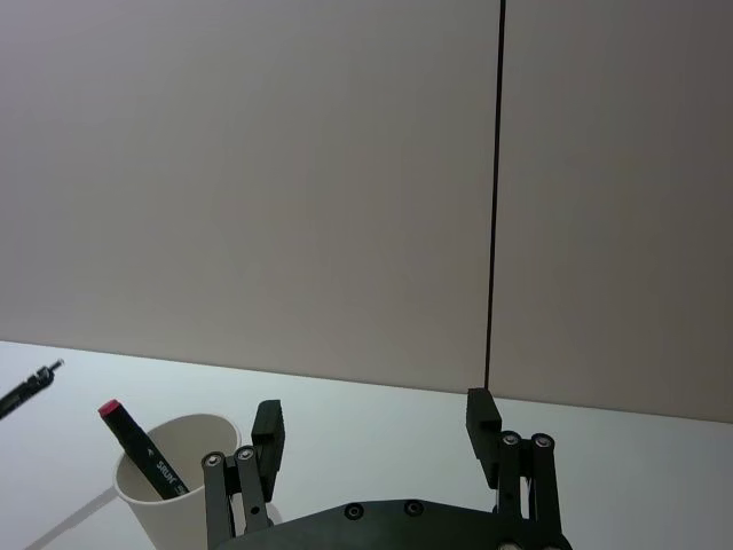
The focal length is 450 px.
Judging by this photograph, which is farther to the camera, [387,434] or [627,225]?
[387,434]

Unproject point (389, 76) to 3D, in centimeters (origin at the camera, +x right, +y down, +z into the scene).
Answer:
(2.3, -21.4, 48.3)

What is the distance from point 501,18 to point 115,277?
2.054 ft

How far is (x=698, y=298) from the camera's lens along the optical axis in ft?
1.629

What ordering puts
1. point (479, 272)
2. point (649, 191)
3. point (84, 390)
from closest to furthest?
point (649, 191)
point (479, 272)
point (84, 390)

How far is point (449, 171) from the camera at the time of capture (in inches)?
19.97

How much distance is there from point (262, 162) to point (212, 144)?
7.0 cm

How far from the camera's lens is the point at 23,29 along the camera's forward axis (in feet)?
1.768

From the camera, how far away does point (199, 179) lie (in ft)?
1.915

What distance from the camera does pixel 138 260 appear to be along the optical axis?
0.659 m

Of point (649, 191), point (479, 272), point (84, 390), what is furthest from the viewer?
point (84, 390)

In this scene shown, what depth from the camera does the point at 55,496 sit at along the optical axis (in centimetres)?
50.0

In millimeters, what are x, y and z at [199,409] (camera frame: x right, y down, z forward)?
(-233, 186, 619)

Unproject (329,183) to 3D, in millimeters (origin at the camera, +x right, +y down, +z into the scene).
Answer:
(-48, -110, 546)

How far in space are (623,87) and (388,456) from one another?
1.556 ft

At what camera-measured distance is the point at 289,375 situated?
2.186 feet

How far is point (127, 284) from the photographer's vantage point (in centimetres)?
68.1

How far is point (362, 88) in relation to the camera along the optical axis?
49.5cm

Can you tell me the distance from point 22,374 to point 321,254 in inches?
20.49

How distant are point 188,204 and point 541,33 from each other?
46.5cm

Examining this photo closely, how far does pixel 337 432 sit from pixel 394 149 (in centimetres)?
35.6

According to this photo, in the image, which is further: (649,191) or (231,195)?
(231,195)
